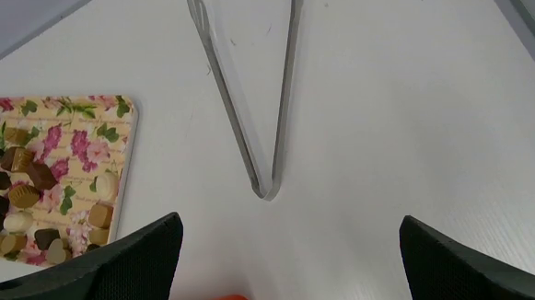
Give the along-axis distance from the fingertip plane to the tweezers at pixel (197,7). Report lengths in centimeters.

approximately 36.8 cm

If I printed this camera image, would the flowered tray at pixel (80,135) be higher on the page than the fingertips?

yes

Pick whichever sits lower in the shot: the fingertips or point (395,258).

point (395,258)

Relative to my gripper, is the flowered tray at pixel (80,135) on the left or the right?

left

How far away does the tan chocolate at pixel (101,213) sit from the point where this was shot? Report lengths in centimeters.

approximately 41.1 cm

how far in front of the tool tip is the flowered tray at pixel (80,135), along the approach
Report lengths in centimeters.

approximately 25.4 cm

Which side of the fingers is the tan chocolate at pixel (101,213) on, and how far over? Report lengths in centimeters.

22.1 cm left

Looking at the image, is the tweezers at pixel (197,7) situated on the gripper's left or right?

left

